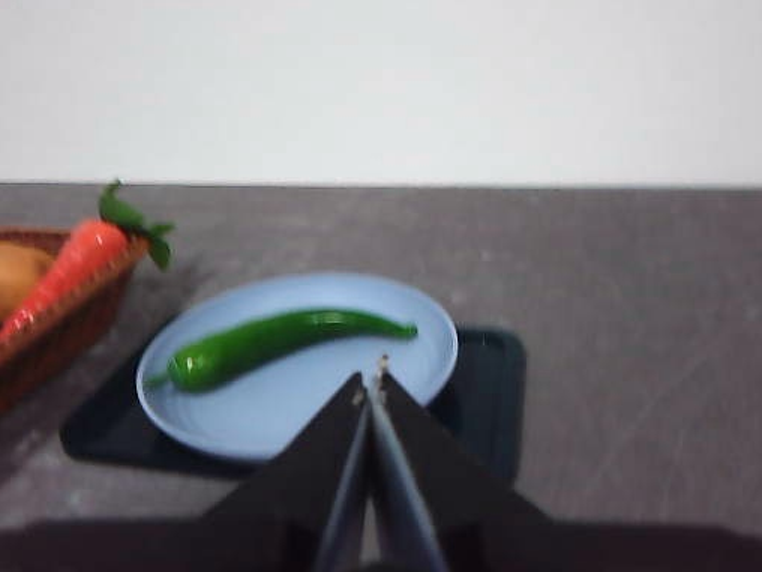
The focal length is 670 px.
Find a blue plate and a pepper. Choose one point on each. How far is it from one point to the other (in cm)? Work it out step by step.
Blue plate: at (255, 419), depth ≈ 40.6 cm
Pepper: at (285, 340), depth ≈ 45.7 cm
Difference across the image ≈ 4.3 cm
Depth difference = 45.7 - 40.6 = 5.1 cm
Distance = sqrt(difference across the image^2 + depth difference^2) = sqrt(4.3^2 + 5.1^2) = 6.7 cm
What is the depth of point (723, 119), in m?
0.665
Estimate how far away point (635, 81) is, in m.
0.667
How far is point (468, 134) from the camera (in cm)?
72.3
